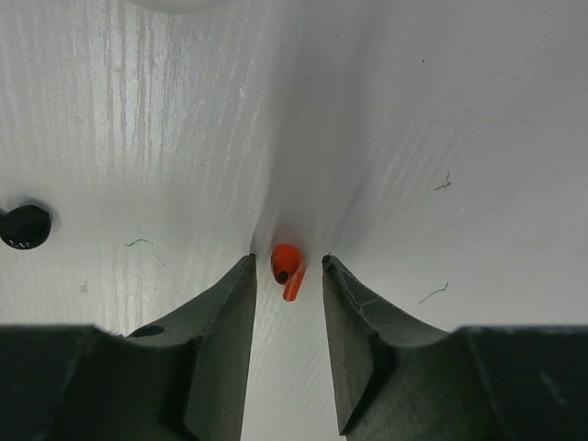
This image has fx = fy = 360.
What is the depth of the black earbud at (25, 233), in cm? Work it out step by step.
Actual span ≈ 1.7 cm
Opposite edges: (25, 205), (25, 249)
Span in pixels = 249 − 205 = 44 px
Distance = focal length × actual span ÷ span in pixels = 360 × 1.7 ÷ 44 = 13.9 cm
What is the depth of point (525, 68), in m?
0.12
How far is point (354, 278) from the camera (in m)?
0.11
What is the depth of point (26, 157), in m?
0.12
